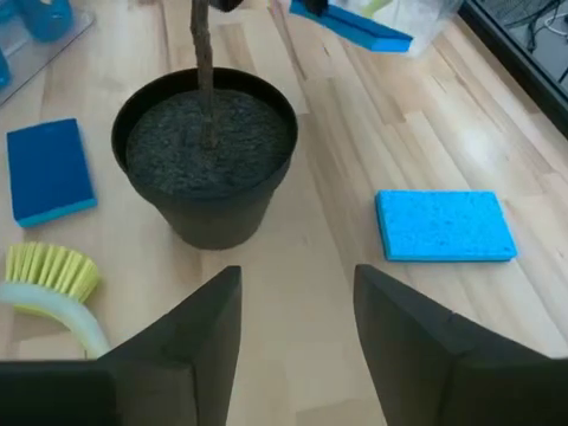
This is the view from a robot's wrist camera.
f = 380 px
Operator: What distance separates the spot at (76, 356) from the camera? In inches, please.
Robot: 10.1 in
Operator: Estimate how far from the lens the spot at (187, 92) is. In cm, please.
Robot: 28.6 cm
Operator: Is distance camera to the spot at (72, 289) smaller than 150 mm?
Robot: nope
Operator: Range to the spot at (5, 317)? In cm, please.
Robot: 26.7 cm
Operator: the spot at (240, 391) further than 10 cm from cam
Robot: yep
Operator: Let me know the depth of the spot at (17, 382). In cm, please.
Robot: 3.3 cm
